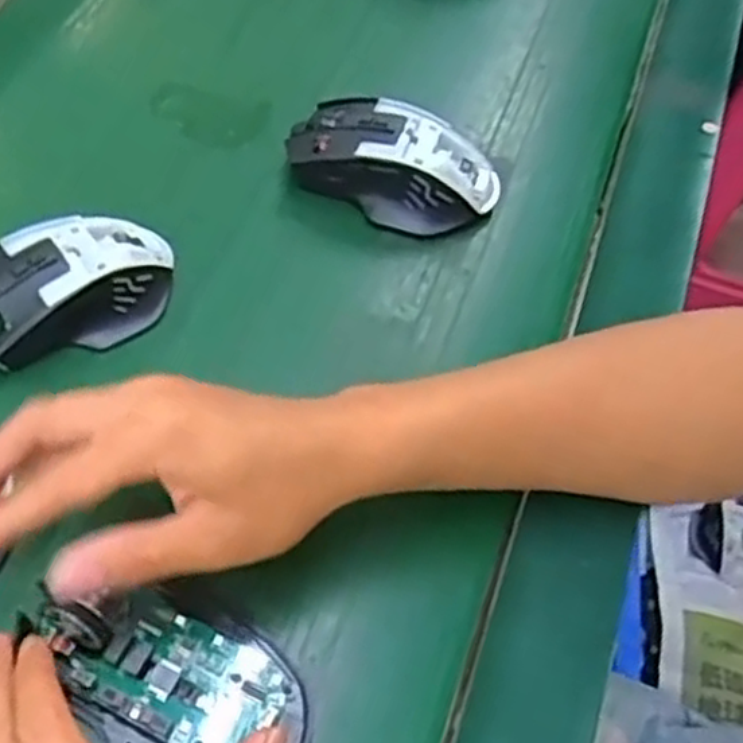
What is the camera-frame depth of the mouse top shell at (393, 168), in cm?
52.8
